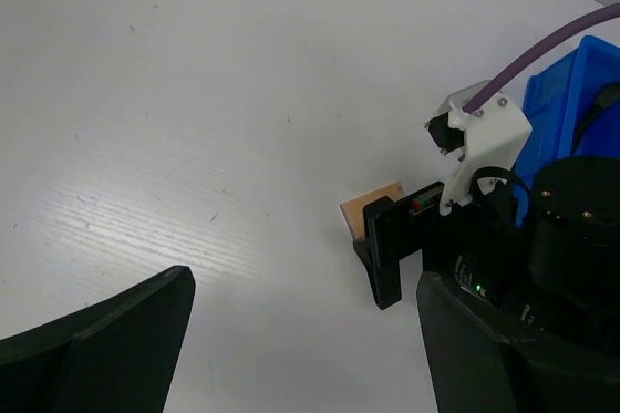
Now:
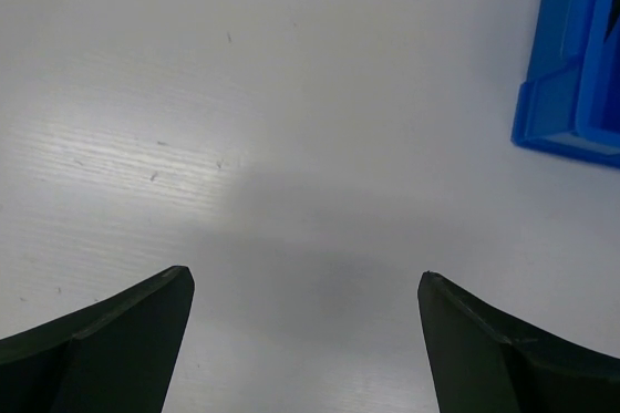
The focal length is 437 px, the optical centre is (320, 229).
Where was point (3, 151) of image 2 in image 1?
[100, 181]
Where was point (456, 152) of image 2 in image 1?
hidden
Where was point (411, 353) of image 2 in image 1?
[410, 399]
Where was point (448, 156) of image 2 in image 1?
hidden
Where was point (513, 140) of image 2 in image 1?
hidden
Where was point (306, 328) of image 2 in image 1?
[322, 363]
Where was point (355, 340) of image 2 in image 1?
[363, 380]
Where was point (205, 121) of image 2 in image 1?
[262, 179]
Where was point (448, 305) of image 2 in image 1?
on the gripper
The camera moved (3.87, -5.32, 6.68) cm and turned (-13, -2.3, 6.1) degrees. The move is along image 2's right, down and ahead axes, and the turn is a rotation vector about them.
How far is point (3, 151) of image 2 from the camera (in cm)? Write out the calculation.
In image 1: (100, 181)
Lens distortion: small
Corrected for the turn = (100, 181) rotated by (13, 2.3, -6.1) degrees = (103, 103)
Parallax in x = 103 - 3 = 100 px
Pixels from centre = 103 - 320 = -217 px
Depth = (focal length * move right - pixels from centre * move ahead) / parallax = (437 * 3.87 - (-217) * 6.68) / 100 = (1691.19 - (-1449.56)) / 100 = 3140.75 / 100 = 31.4 cm
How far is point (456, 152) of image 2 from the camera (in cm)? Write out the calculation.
In image 1: hidden, so can't triangulate
Estimated depth ≈ 37.4 cm
